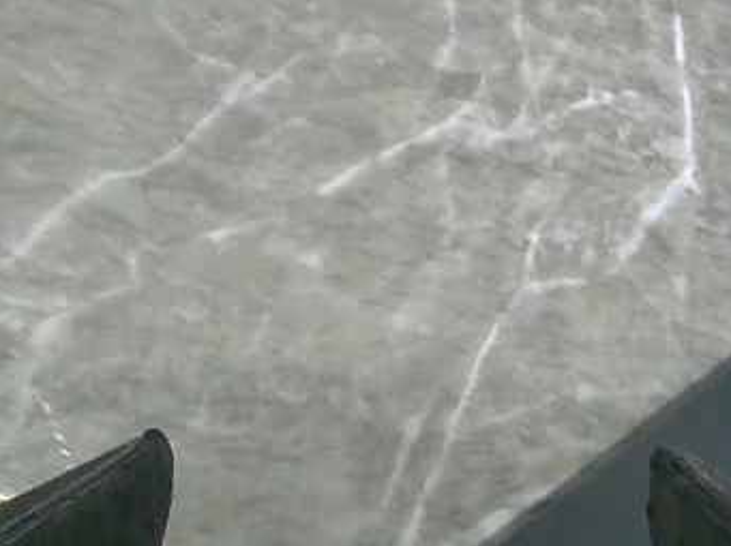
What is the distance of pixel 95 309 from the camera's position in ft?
0.835

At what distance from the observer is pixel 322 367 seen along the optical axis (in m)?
0.272

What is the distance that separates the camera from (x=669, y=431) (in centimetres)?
27.9

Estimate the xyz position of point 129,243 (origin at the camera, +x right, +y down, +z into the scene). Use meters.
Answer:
(-0.072, -0.009, 0.267)

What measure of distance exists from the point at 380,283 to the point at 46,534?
0.195 m

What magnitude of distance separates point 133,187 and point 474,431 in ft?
0.446

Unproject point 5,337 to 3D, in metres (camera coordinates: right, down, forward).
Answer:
(-0.100, 0.019, 0.243)

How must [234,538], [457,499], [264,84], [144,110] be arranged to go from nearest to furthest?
[234,538]
[457,499]
[144,110]
[264,84]

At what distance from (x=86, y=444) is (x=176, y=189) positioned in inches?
3.45

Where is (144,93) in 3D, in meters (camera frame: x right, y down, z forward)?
(-0.072, -0.058, 0.291)

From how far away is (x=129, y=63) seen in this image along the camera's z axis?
0.965ft

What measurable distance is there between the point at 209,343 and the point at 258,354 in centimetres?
1.5

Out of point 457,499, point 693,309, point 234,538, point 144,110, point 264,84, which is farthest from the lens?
point 693,309

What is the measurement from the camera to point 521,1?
0.377m

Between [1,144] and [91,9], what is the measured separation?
0.061 meters

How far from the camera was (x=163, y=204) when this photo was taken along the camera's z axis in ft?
0.908

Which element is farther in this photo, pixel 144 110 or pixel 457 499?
pixel 144 110

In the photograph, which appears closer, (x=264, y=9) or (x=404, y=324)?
(x=404, y=324)

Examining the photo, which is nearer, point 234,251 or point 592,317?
point 234,251

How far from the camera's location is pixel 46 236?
259 mm

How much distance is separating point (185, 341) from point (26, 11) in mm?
120

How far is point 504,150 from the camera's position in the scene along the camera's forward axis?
1.107 ft

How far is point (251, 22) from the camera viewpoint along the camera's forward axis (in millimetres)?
319
